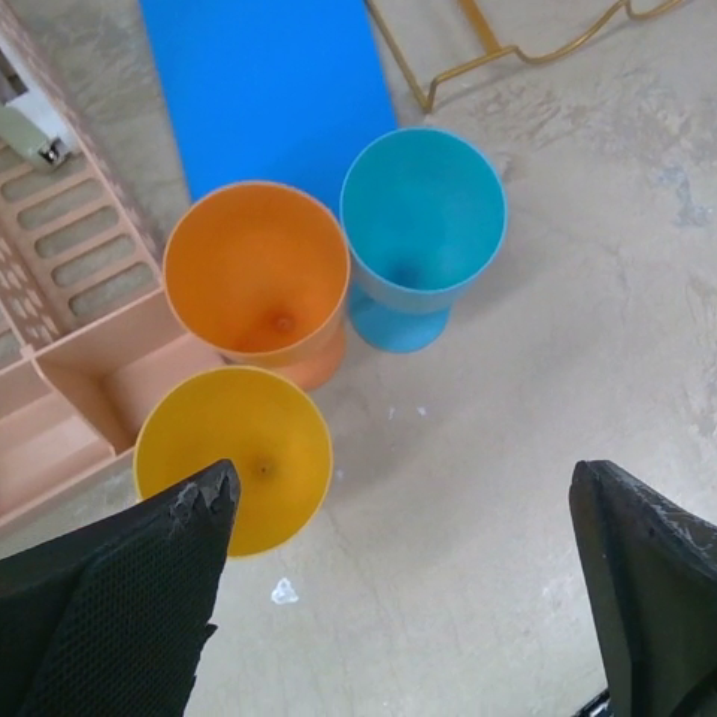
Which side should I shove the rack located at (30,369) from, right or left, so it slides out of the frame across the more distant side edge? left
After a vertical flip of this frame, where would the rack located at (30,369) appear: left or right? left
